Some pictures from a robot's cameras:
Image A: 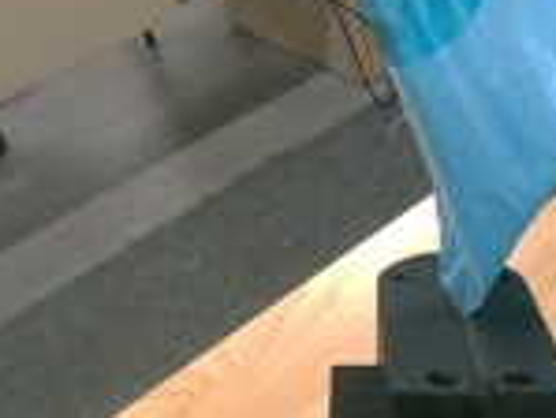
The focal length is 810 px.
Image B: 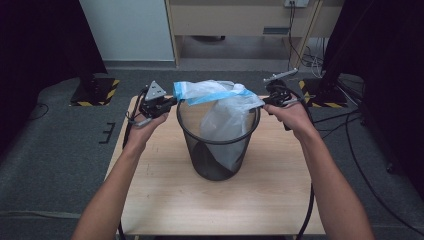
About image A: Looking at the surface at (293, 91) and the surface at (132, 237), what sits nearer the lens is the surface at (132, 237).
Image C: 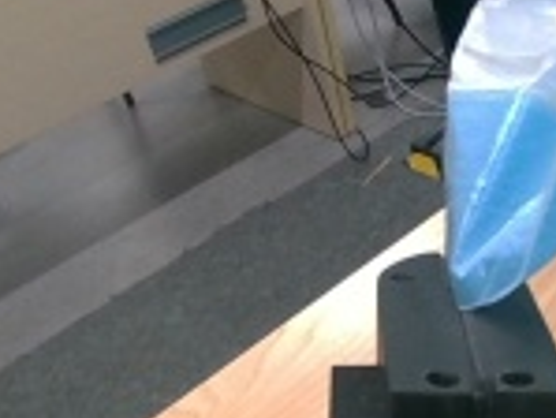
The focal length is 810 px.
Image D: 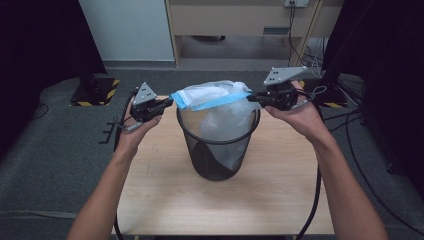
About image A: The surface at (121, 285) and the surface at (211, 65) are 0.78 m apart.
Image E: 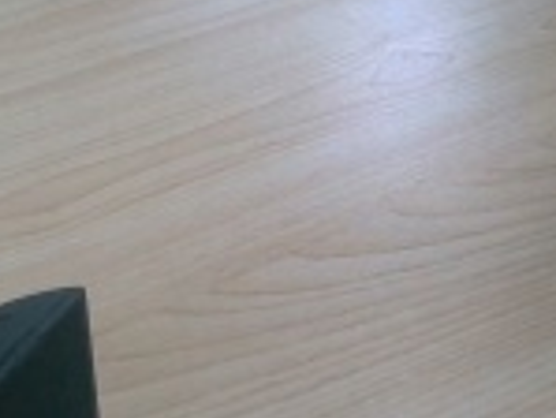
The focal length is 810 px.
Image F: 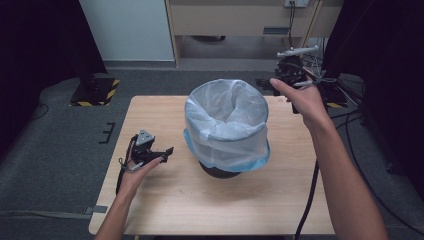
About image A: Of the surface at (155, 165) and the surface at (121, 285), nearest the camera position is the surface at (121, 285).
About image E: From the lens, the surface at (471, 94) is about 0.25 m away.
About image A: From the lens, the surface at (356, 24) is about 1.72 m away.
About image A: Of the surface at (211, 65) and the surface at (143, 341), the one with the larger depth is the surface at (211, 65).
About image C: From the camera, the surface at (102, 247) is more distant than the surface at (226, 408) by 1.27 m.
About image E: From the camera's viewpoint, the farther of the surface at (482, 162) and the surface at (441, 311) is the surface at (482, 162).
